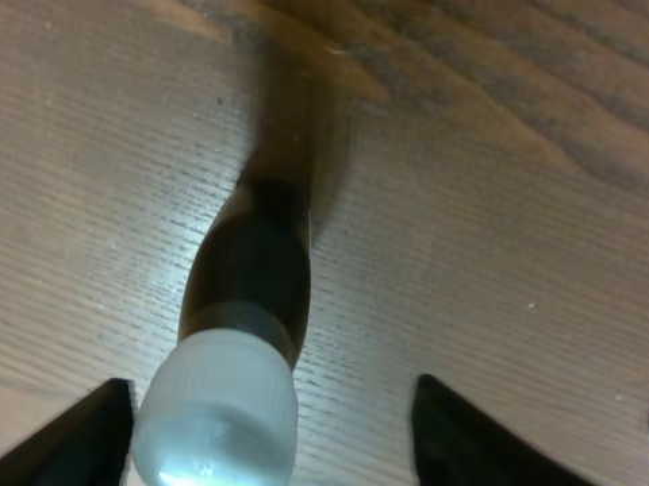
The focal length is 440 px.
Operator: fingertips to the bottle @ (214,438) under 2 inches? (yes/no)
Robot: Yes
